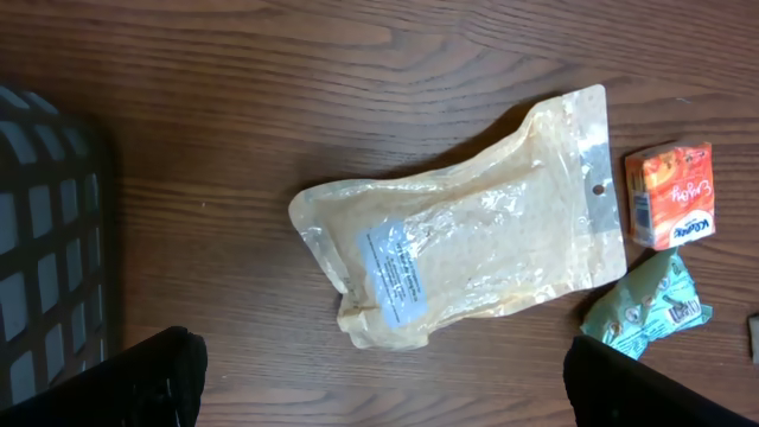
Which side edge, right or left, would the small orange packet at (670, 182) leave the frame through if it took the shortest horizontal path out?
right

Would you be wrong to say the teal packet at (652, 307) is in neither the centre nor the right of the picture?
yes

Is it true that the small orange packet at (670, 182) is anywhere but the left half of the image?
yes

